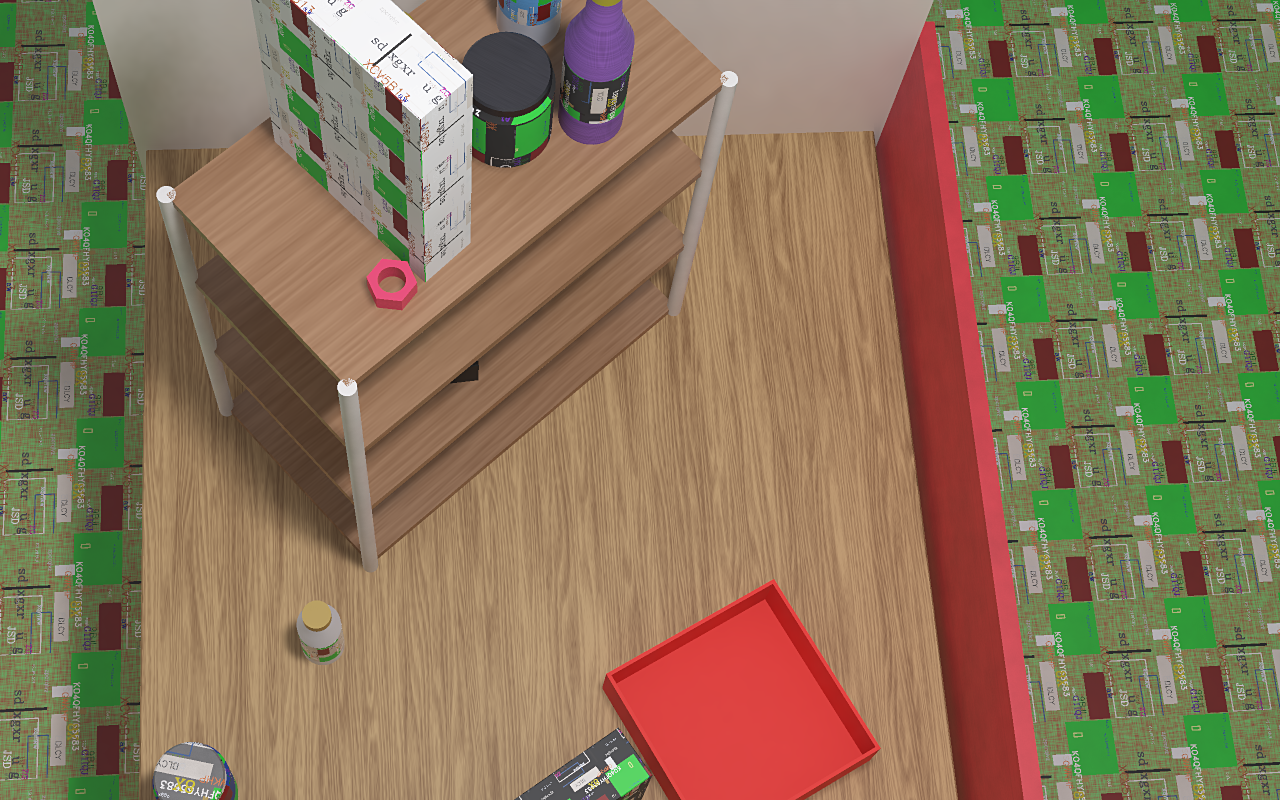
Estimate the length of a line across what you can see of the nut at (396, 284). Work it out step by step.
True size ~ 4.3 cm
Edge pixels: (367, 284), (416, 284)
Size in pixels = 416 - 367 = 49 px
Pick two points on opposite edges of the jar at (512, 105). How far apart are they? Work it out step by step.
True size ~ 12.3 cm
Edge pixels: (504, 32), (519, 165)
Size in pixels = sqrt((519 - 504)**2 + (165 - 32)**2) = 134 px
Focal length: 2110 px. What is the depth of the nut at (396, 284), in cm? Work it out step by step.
Distance from the camera = focal length * true size / size in pixels = 2110 * 4.3 / 49 = 185.2 cm
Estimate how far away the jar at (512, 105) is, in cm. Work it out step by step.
Distance from the camera = focal length * true size / size in pixels = 2110 * 12.3 / 134 = 193.7 cm
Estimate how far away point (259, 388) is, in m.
2.197
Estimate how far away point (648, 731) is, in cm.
228.9
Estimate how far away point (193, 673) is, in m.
2.274
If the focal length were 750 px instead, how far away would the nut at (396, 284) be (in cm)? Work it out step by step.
Distance from the camera = focal length * true size / size in pixels = 750 * 4.3 / 49 = 65.8 cm
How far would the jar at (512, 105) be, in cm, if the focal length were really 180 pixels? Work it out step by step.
Distance from the camera = focal length * true size / size in pixels = 180 * 12.3 / 134 = 16.5 cm
